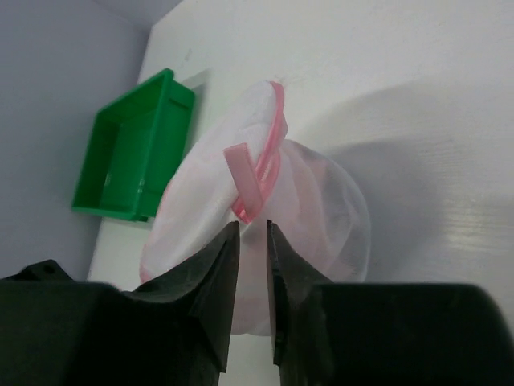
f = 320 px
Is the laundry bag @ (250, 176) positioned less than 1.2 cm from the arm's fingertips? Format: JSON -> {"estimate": false}
